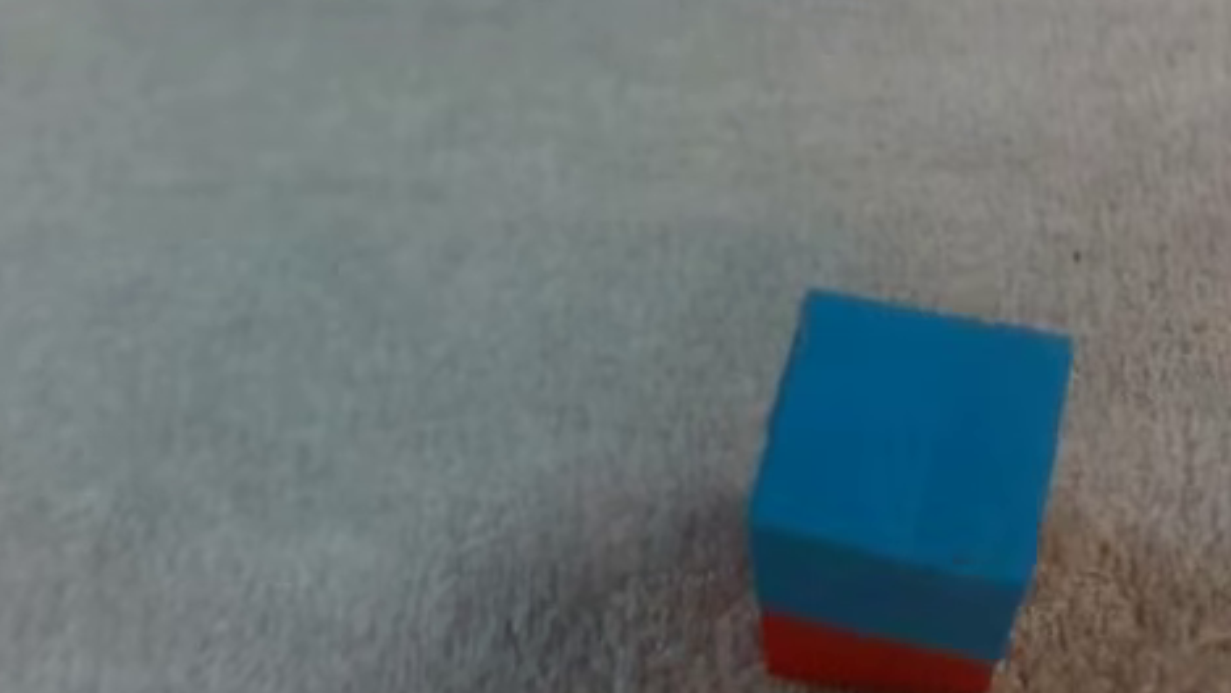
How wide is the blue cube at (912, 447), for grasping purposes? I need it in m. 0.039 metres
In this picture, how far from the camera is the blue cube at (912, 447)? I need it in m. 0.230 metres
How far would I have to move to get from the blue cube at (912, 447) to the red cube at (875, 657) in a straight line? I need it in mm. 54 millimetres
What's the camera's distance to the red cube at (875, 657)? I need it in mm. 270 millimetres
